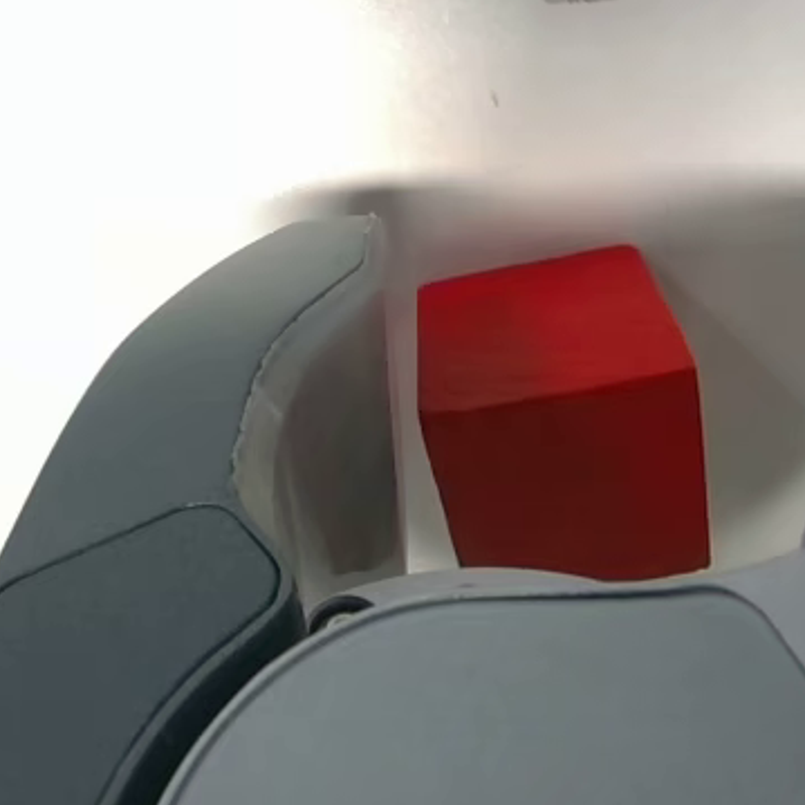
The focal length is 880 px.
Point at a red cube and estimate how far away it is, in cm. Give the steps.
Position in the image: (557, 400)
Edges: (430, 449), (699, 400)
Size in the image = √((699 − 430)² + (449 − 400)²) = 273 px
True size ≈ 3.9 cm
Distance = focal length × true size ÷ size in the image = 880 × 3.9 ÷ 273 = 12.6 cm
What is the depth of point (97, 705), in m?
0.062
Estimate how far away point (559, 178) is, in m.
0.149
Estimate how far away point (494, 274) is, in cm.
15.6
